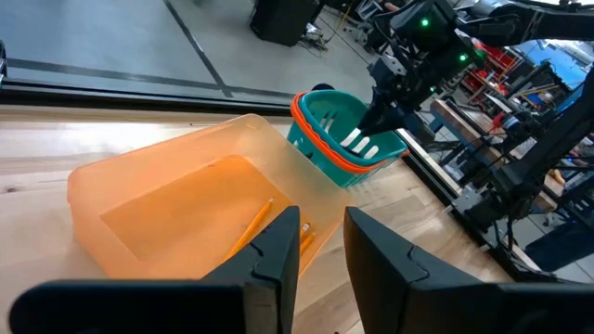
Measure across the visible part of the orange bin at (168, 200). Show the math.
True span ≈ 29.0 cm
Edges: (69, 202), (346, 192)
Apparent span = √((346 - 69)² + (202 - 192)²) = 277 px
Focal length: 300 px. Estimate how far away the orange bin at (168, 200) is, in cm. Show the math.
Depth = focal length × true span / apparent span = 300 × 29.0 / 277 = 31.4 cm
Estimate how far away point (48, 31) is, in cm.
174.9
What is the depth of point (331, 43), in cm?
489.2
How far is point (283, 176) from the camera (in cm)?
43.0
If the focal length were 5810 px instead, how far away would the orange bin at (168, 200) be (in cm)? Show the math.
Depth = focal length × true span / apparent span = 5810 × 29.0 / 277 = 608.3 cm
